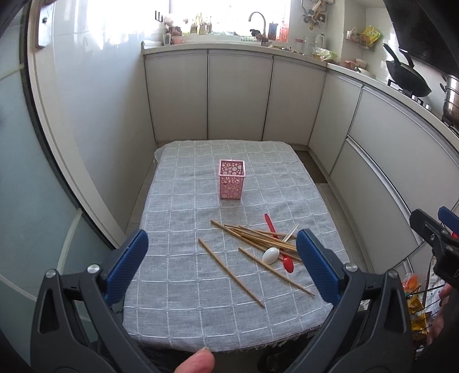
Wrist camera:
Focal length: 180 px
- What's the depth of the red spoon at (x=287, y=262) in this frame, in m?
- approx. 0.388 meters
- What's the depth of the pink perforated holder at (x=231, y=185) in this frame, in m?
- approx. 0.506 meters
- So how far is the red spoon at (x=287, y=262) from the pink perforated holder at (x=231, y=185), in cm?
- approx. 26.1 centimeters
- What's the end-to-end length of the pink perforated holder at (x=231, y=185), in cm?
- approx. 11.7 centimeters
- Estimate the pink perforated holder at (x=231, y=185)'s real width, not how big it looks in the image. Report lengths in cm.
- approx. 6.6 centimeters
